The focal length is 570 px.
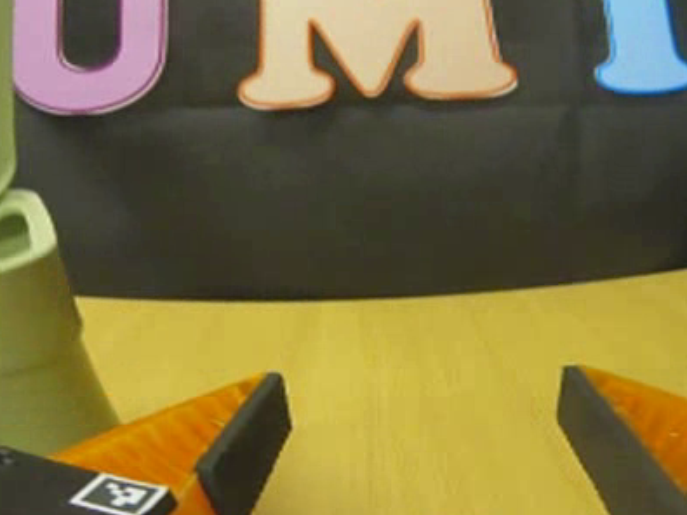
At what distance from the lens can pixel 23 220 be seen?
309 millimetres

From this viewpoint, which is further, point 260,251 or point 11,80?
point 260,251

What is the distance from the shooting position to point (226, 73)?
0.654 meters

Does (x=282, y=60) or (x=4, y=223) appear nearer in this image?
(x=4, y=223)

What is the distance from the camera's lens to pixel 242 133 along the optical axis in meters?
0.680

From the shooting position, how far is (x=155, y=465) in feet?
0.345

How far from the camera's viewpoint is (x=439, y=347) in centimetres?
65.7

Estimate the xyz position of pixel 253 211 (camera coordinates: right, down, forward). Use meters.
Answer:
(-0.122, -0.067, 0.727)

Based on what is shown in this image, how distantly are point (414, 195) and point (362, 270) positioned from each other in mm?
142

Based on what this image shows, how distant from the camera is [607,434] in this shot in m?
0.110

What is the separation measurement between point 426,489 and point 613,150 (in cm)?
56.9

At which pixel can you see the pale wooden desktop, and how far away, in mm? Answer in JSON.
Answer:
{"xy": [420, 367], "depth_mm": 613}

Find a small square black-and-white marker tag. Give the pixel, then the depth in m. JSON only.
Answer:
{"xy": [120, 498], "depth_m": 0.082}

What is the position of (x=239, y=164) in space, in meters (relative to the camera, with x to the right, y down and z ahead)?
(-0.138, -0.134, 0.697)

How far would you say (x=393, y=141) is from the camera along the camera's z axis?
0.687 meters

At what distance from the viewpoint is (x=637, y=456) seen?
0.307 feet

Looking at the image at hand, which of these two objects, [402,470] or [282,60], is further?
[282,60]

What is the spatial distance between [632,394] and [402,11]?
2.094 ft

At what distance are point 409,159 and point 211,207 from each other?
27.7cm
